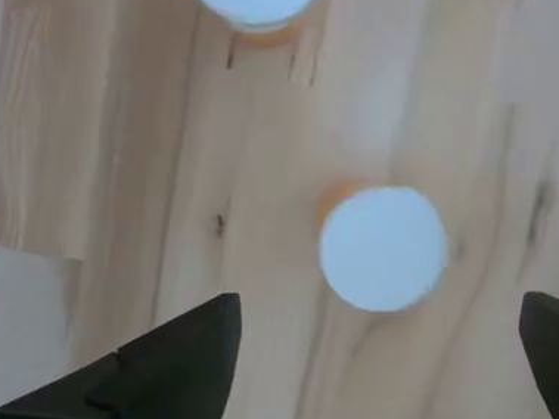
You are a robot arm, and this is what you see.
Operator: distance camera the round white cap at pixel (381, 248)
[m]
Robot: 0.162 m
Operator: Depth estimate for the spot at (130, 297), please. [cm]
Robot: 23.3 cm
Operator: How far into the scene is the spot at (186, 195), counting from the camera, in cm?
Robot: 22.6 cm
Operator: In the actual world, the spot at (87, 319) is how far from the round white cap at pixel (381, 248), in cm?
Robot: 15.0 cm
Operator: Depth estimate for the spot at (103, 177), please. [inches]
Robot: 8.8 in
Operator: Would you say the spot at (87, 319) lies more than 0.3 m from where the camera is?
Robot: no
